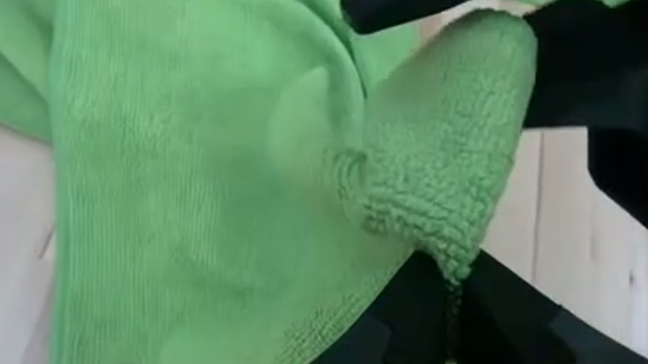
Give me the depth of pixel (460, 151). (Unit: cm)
9.4 cm
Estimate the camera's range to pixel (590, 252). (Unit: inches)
13.4 in
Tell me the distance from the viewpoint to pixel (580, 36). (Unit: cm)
11.7 cm
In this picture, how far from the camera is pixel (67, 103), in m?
0.281 m
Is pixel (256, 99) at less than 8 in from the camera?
no
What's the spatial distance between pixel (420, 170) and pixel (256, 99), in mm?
235 mm
